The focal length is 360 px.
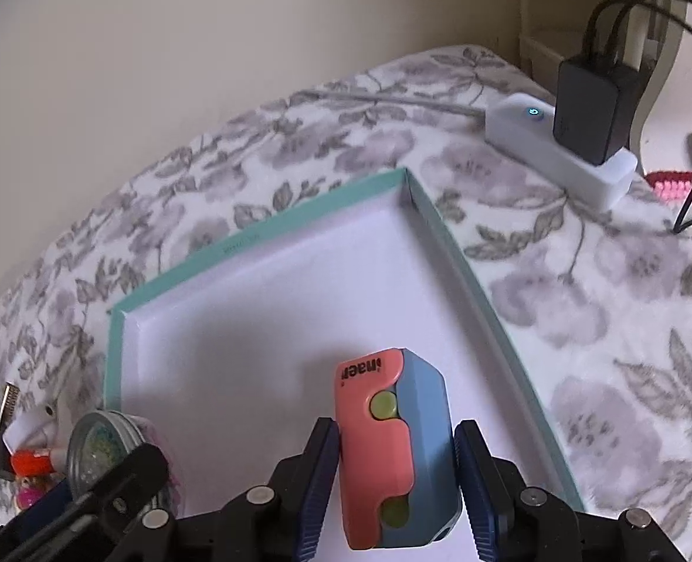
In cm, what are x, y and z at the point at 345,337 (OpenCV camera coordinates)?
(0.0, 3.1, 19.5)

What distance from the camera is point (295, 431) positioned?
174 millimetres

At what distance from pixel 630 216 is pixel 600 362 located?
11.7 centimetres

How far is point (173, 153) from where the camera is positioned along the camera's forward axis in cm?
40.8

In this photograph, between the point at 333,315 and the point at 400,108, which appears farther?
the point at 400,108

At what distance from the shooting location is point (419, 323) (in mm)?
188

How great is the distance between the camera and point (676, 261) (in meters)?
0.162

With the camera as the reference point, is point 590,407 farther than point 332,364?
No

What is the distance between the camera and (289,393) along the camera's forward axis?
0.186 meters

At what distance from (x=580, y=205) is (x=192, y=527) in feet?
0.867

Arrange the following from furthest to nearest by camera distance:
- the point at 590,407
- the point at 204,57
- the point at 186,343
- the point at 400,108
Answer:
1. the point at 204,57
2. the point at 400,108
3. the point at 186,343
4. the point at 590,407

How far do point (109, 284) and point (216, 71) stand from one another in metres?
0.270

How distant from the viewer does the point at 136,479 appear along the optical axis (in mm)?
102

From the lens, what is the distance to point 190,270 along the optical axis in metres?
0.234

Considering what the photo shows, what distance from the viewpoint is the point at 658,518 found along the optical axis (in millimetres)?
94

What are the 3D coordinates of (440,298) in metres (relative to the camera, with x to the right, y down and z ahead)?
(0.051, 0.009, 0.192)

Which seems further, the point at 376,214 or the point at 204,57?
the point at 204,57

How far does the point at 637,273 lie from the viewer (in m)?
0.166

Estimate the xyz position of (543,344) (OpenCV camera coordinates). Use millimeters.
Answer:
(101, 31, 164)

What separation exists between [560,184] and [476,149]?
72 millimetres

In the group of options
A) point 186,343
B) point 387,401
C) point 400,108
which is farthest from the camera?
point 400,108

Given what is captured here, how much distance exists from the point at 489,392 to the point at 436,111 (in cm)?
25.4

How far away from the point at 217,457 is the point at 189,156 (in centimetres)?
34.0
